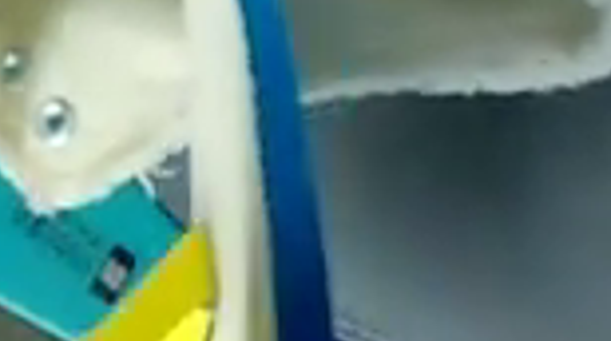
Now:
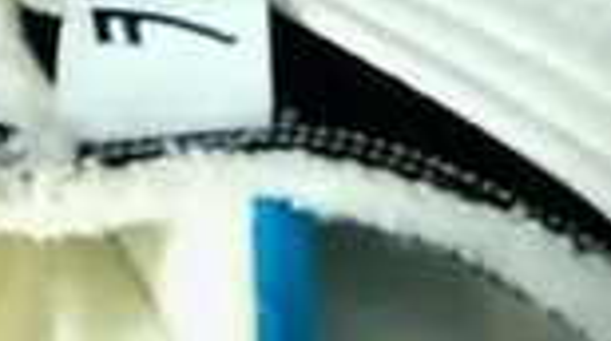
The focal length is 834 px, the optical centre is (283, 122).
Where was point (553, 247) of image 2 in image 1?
out of view
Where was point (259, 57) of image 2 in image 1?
out of view
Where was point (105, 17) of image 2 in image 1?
out of view
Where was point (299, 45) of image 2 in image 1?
out of view
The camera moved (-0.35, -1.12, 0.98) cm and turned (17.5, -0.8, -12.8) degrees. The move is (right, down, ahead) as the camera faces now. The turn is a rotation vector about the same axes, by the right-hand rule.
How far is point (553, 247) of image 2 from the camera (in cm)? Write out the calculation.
Same point in image 1: out of view, so can't triangulate
Depth ≈ 10.4 cm
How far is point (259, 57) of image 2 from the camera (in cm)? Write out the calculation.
Same point in image 1: out of view, so can't triangulate
Depth ≈ 12.6 cm
